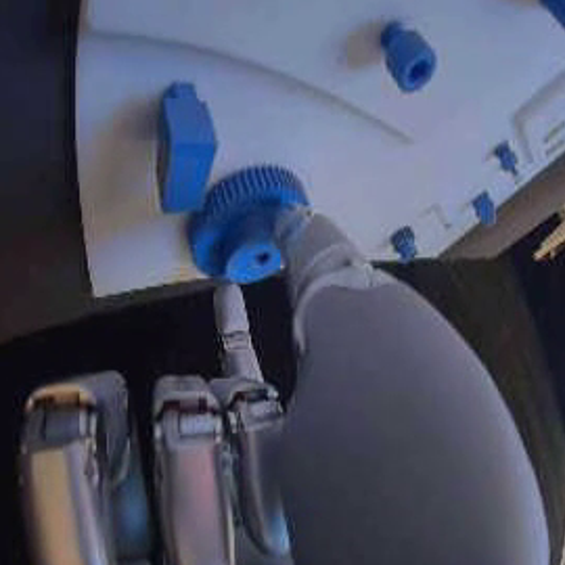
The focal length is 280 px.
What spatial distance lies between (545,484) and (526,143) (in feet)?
4.91

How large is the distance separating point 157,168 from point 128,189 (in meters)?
0.02

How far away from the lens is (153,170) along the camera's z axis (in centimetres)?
9.5

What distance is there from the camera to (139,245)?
12.1 centimetres

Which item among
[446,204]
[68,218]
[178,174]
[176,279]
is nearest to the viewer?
[178,174]

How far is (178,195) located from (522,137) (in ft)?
0.76

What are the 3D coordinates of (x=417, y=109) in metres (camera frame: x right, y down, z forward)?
(0.055, -0.061, 0.104)

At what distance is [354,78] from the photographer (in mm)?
82

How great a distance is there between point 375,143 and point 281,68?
7.3 cm

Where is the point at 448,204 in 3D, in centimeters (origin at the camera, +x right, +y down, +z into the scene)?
(14.6, -6.2, 22.4)

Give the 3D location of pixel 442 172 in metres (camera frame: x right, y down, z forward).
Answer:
(0.109, -0.065, 0.174)

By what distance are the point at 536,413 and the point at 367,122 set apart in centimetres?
164.0

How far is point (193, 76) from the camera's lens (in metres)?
0.07

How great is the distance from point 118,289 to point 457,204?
0.27 meters

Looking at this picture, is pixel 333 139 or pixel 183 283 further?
pixel 183 283

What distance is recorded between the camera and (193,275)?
161 mm

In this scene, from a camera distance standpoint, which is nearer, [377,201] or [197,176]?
[197,176]

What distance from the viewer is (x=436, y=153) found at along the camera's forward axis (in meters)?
0.15

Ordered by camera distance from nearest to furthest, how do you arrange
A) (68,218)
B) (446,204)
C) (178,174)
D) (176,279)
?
(178,174)
(68,218)
(176,279)
(446,204)

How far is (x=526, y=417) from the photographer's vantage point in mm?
939

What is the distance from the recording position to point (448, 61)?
86 millimetres

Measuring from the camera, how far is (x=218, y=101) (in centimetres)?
8.5
